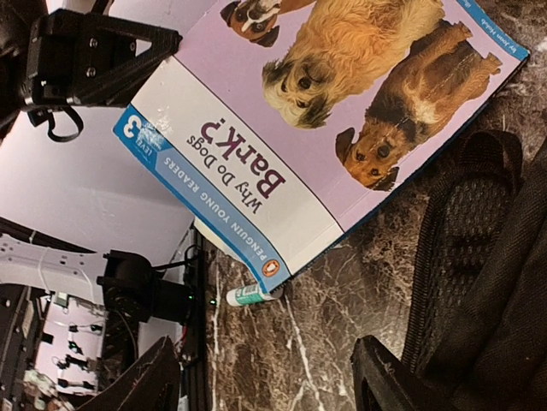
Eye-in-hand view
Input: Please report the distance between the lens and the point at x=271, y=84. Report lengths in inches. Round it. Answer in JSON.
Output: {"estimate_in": 6}
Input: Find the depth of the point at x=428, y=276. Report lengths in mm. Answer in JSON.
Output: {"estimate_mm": 131}
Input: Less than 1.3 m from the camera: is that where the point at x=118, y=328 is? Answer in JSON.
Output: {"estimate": false}
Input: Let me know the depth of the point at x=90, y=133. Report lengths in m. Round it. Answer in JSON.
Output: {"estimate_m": 0.46}
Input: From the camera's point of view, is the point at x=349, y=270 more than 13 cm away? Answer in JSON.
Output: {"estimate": true}
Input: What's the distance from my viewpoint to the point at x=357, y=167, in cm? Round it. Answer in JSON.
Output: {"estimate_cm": 15}
